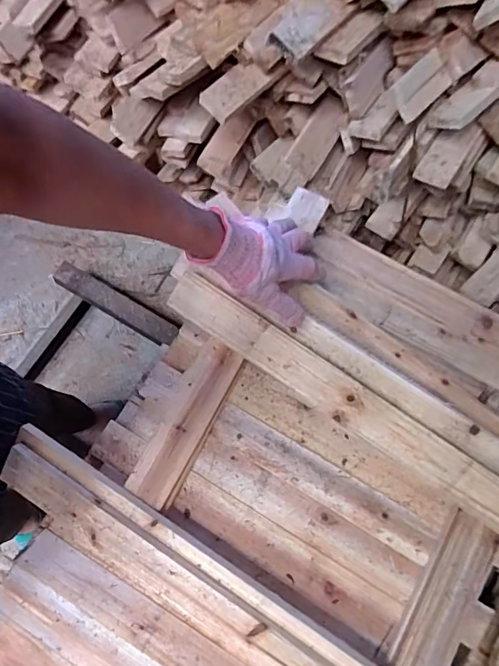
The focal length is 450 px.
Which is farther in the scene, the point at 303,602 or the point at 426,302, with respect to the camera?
the point at 426,302

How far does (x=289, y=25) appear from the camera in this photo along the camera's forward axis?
71.4 centimetres

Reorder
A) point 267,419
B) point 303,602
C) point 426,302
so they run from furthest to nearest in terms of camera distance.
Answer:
point 426,302 → point 267,419 → point 303,602

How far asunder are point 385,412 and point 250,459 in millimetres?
169

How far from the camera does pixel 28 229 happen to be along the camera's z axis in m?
1.415

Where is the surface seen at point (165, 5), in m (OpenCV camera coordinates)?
(-0.147, -0.497, 0.824)

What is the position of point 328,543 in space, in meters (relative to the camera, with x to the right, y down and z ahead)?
(0.096, 0.263, 0.522)

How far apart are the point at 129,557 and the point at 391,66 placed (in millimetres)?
794

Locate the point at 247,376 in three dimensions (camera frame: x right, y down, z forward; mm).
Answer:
(-6, 68, 609)

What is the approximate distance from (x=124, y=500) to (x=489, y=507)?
416mm

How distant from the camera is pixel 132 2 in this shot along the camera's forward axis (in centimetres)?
83.8

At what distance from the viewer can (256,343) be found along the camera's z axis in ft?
1.861

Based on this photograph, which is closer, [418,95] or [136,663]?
[136,663]

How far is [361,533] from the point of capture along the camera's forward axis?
534 millimetres

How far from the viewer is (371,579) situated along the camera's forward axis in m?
0.512

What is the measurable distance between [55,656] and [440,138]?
880mm

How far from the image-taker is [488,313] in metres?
0.693

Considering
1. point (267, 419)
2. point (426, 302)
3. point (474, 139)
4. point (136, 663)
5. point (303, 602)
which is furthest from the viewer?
point (474, 139)

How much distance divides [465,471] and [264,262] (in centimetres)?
32.9

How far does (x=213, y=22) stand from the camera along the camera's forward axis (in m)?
0.744

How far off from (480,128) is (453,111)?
6.9 cm

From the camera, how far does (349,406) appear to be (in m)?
0.551

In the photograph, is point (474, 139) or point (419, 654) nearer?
point (419, 654)
